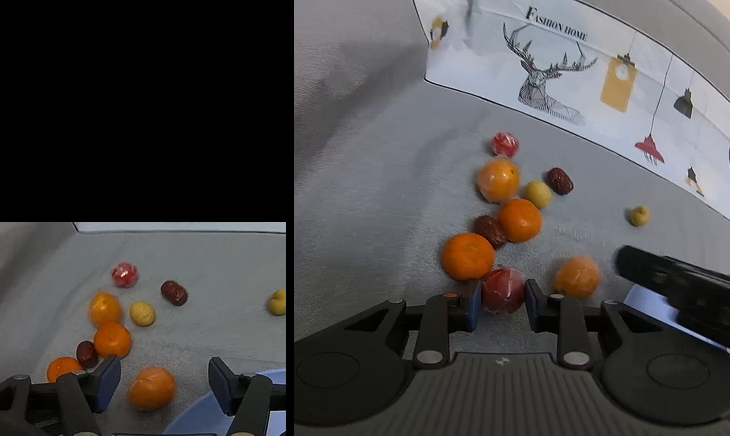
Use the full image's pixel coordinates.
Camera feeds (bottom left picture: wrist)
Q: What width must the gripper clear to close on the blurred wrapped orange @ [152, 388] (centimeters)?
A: 4.0 cm
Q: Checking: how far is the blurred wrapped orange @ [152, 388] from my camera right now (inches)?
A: 8.0 in
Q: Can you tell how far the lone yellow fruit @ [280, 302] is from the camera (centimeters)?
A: 25.0 cm
